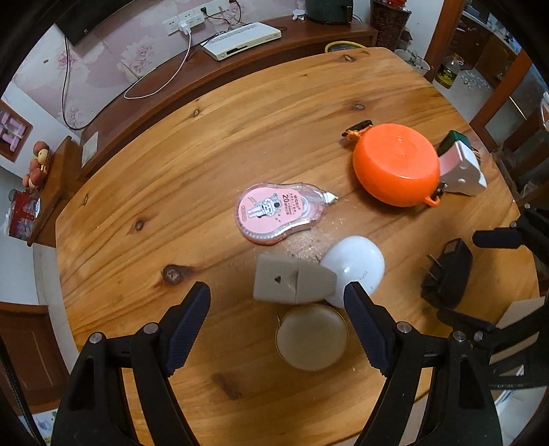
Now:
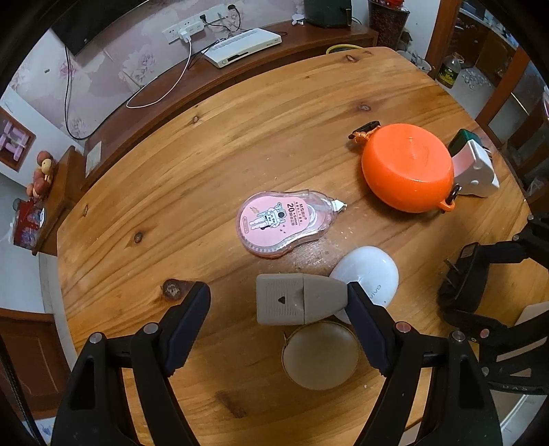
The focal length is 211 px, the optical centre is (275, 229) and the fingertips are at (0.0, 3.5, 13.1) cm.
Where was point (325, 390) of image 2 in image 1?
[316, 371]
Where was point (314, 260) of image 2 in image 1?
[306, 247]
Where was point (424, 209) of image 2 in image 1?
[411, 204]
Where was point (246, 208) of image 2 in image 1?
[244, 198]
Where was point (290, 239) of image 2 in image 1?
[284, 227]
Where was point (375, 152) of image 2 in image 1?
[366, 149]
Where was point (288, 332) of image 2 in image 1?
[281, 314]
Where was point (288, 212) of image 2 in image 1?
[283, 203]
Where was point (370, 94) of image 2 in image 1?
[365, 94]
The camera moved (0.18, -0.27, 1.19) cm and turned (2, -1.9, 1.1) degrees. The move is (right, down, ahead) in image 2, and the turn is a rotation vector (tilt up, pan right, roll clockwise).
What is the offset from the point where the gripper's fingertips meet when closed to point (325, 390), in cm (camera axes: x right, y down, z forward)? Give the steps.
In image 1: (316, 371)
Lens distortion: too large to triangulate
Depth by eye ≈ 12.3 cm
Right of the camera ≈ 3.8 cm
Down from the camera ≈ 12.2 cm
Offset = (right, down, depth) − fingertips = (3.8, 12.2, 12.3) − (0.0, 3.5, 13.1) = (3.8, 8.7, -0.8) cm
Between the fingers? no
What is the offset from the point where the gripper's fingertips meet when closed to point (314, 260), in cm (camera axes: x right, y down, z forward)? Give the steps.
In image 1: (306, 247)
Lens distortion: small
Without the rotation = (306, 247) rotated by (-2, 1.9, -1.1) degrees = (314, 254)
Shift in y = 254 − 260 = -6 px, too small to triangulate
Depth by eye ≈ 15.1 cm
Right of the camera = (x − centre x) × depth ÷ focal length = (314 − 275) × 15.1 ÷ 211 = 2.8 cm
Down from the camera = (y − centre y) × depth ÷ focal length = (260 − 229) × 15.1 ÷ 211 = 2.2 cm
Offset = (right, down, depth) − fingertips = (2.8, 2.2, 15.1) − (0.0, 3.5, 13.1) = (2.8, -1.3, 2.0) cm
Between the fingers? no
